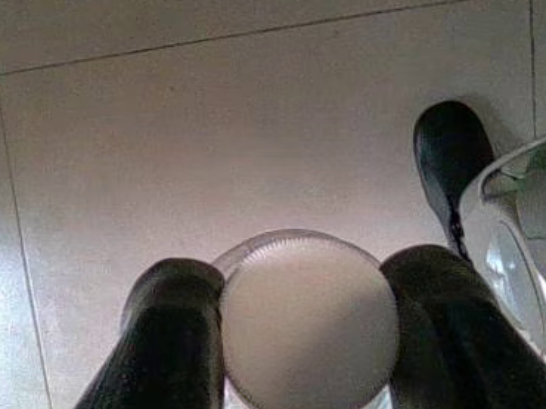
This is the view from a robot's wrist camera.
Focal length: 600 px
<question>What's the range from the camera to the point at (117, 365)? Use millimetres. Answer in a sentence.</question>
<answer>Measured from the camera, the point at (117, 365) is 70 millimetres away.</answer>
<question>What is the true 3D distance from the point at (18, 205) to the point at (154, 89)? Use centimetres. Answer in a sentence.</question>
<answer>The segment joining the point at (18, 205) and the point at (154, 89) has a length of 23.1 centimetres.</answer>
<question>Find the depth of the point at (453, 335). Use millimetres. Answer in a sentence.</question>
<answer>From the lens, the point at (453, 335) is about 73 millimetres away.</answer>
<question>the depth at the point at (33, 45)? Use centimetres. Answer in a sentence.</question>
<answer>Relative to the camera, the point at (33, 45) sits at a depth of 68.4 centimetres.</answer>
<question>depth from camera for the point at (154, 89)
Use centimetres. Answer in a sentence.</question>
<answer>From the lens, the point at (154, 89) is about 66.8 centimetres away.</answer>
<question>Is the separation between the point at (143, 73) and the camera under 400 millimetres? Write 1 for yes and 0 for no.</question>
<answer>0</answer>
